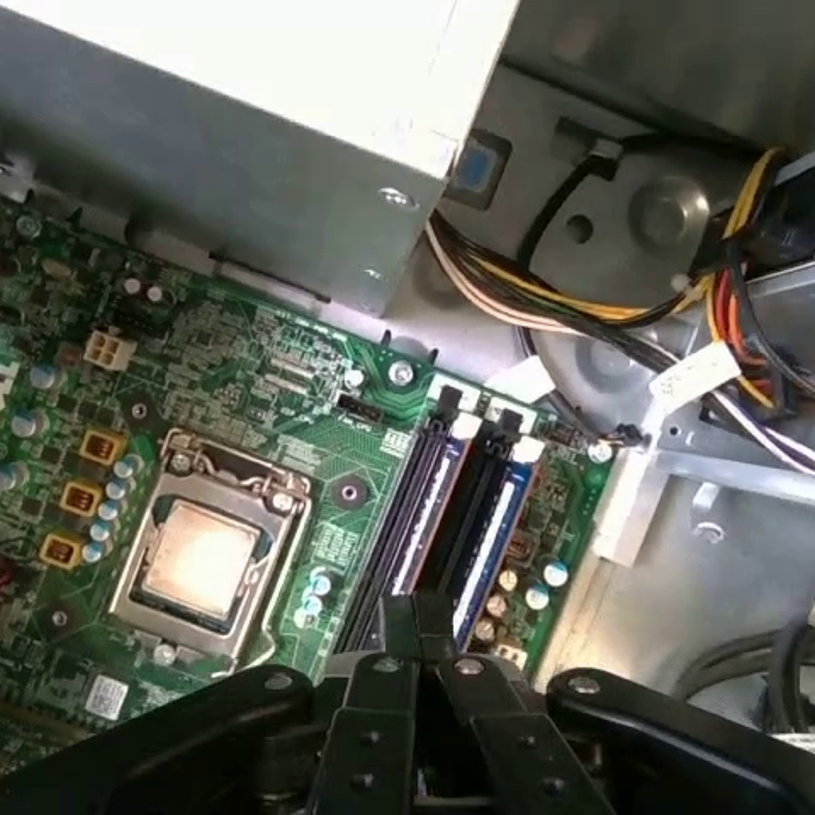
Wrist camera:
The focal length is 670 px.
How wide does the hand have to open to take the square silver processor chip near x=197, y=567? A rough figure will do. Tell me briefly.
It measures about 1 in.
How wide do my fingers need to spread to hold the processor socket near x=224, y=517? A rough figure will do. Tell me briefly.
2 in
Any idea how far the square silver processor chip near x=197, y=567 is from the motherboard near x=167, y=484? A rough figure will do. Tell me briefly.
1 in
